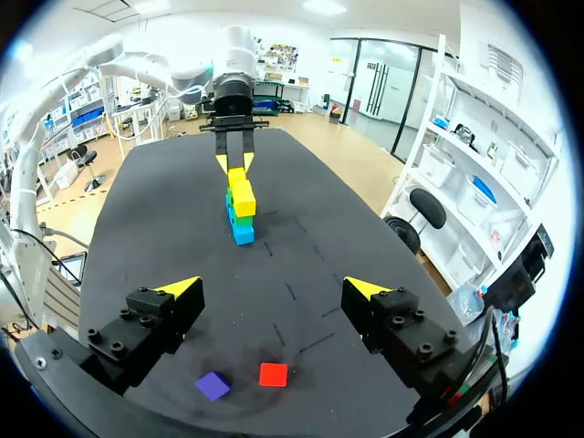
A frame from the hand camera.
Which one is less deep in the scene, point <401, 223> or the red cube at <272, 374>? The red cube at <272, 374>.
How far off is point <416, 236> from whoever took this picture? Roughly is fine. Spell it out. Nine hundred ninety-four millimetres.
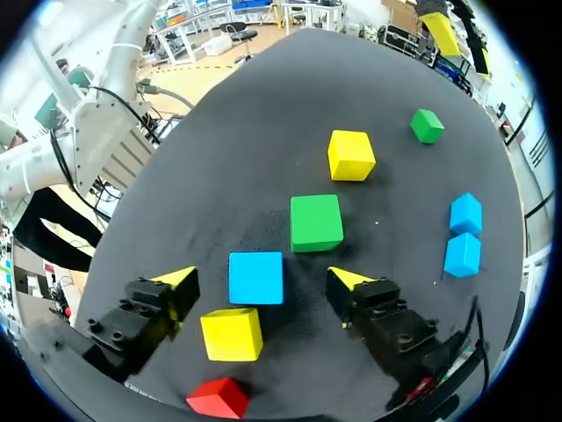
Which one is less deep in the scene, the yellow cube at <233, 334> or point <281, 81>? The yellow cube at <233, 334>.
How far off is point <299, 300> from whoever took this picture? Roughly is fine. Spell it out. One hundred fourteen millimetres.
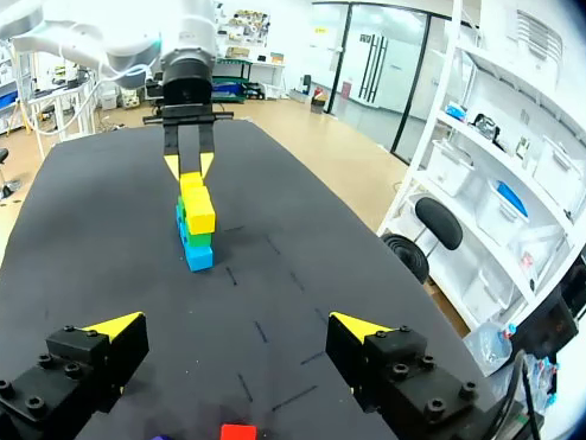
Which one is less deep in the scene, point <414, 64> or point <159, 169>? Point <159, 169>.
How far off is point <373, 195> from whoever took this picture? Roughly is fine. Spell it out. Two thousand three hundred twenty-two millimetres.
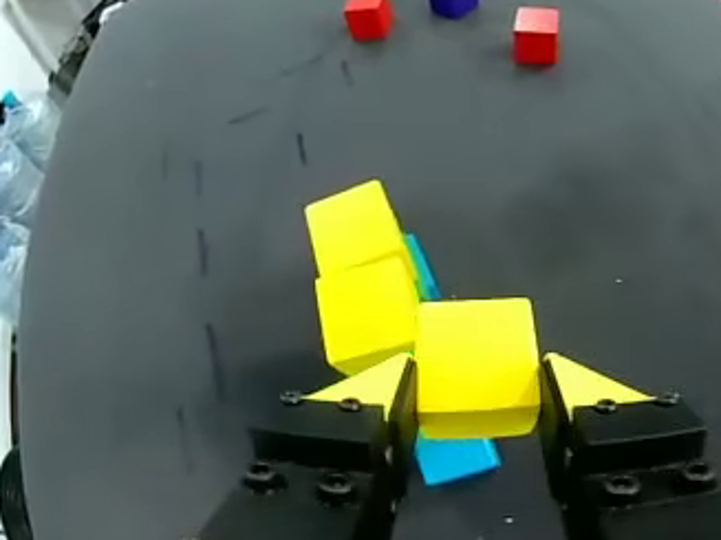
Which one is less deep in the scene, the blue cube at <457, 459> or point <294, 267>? The blue cube at <457, 459>.
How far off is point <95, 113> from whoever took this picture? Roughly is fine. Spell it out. Four hundred thirty-six millimetres.
